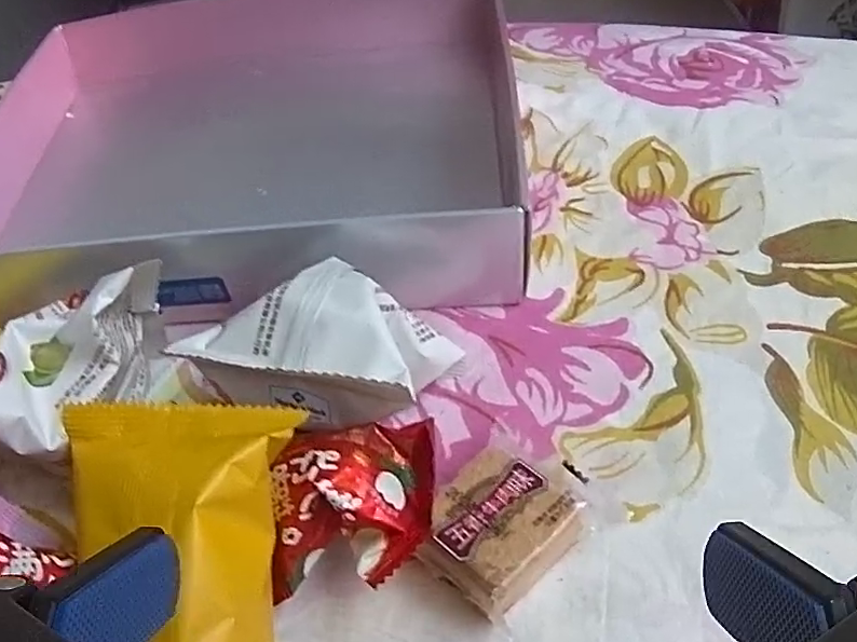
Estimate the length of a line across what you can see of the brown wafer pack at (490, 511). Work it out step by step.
Actual span ~ 3.8 cm
Edges: (454, 476), (548, 568)
Span in the image = sqrt((548 - 454)**2 + (568 - 476)**2) = 132 px
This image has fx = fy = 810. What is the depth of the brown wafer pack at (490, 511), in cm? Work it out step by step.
Distance = focal length * actual span / span in the image = 810 * 3.8 / 132 = 23.3 cm
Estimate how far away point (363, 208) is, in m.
0.343
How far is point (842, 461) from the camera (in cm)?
25.3
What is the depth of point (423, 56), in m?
0.417
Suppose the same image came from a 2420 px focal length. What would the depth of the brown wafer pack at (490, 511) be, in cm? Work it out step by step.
Distance = focal length * actual span / span in the image = 2420 * 3.8 / 132 = 69.7 cm
